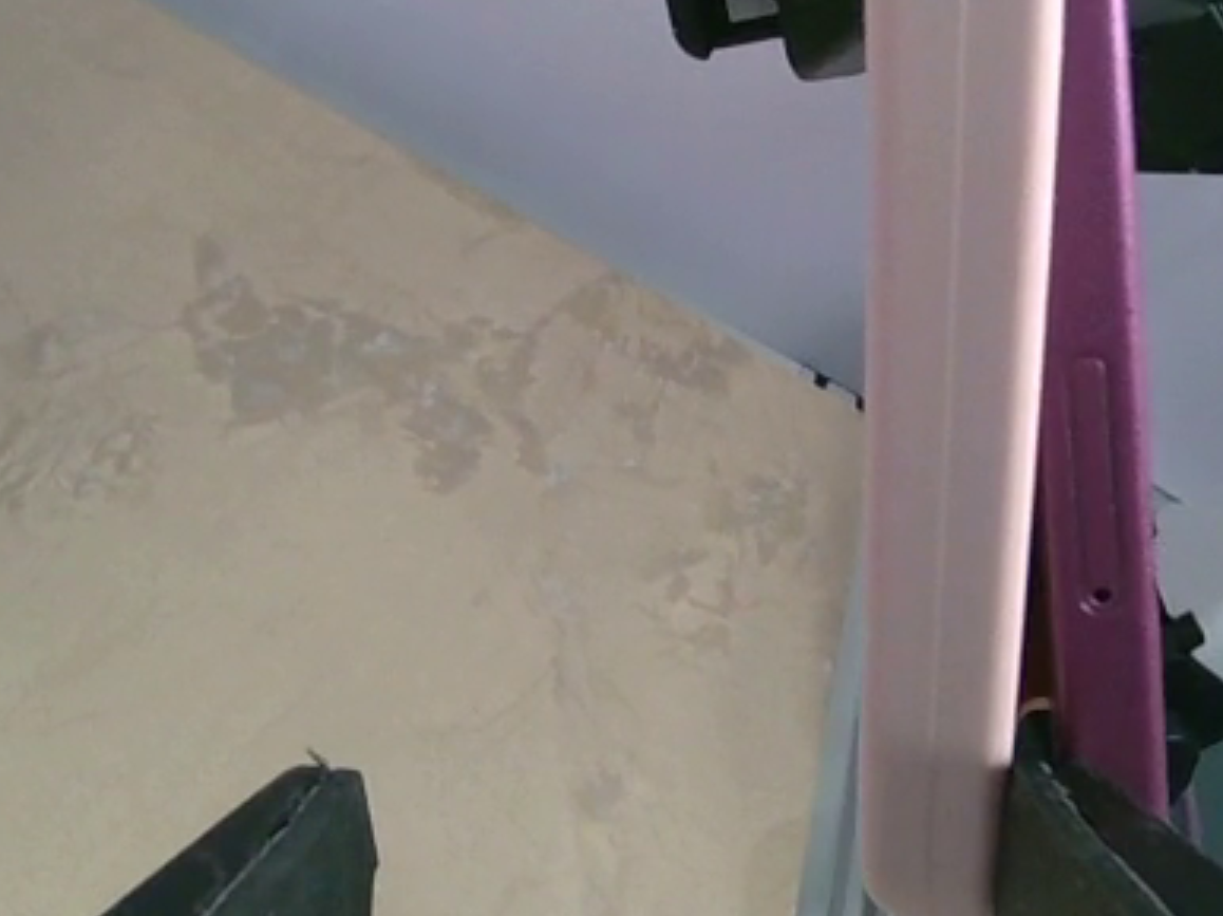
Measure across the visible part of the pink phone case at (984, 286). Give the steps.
Real size ≈ 1.1 cm
Endpoints: (872, 286), (1047, 286)
Size in the image = 1047 - 872 = 175 px
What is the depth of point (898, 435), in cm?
8.6
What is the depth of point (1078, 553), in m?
0.09
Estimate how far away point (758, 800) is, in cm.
50.1
